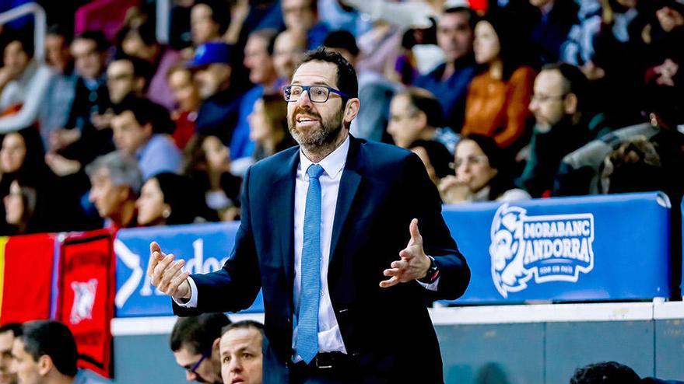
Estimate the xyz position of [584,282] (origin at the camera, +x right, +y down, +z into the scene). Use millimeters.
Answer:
(999, 373, 9586)

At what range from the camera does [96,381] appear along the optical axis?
503 inches

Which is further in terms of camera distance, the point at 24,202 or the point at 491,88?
the point at 24,202

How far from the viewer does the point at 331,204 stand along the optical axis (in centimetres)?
724

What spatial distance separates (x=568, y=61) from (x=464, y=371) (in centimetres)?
420

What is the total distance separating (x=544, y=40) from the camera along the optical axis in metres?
14.2

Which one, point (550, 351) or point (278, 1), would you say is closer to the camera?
point (550, 351)

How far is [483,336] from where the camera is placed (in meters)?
9.97

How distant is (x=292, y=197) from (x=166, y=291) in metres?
0.55

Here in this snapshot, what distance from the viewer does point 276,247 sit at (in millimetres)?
7266

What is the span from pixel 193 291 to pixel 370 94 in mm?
8329

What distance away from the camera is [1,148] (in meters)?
19.2

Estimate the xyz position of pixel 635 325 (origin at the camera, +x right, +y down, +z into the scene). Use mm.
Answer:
(1158, 527, 9203)

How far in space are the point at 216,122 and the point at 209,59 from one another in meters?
0.69

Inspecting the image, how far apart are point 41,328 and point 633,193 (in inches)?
160

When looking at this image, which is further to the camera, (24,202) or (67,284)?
(24,202)

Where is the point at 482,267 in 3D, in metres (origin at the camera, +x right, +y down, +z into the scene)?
(0.61, 0.33, 10.22)

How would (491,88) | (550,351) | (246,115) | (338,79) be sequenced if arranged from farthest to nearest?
(246,115), (491,88), (550,351), (338,79)

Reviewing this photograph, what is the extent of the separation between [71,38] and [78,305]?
7.78 metres

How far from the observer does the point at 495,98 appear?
14281mm

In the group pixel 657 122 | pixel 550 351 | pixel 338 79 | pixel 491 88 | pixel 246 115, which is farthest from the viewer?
pixel 246 115

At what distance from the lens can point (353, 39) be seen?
15906mm

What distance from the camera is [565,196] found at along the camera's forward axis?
12.1 metres
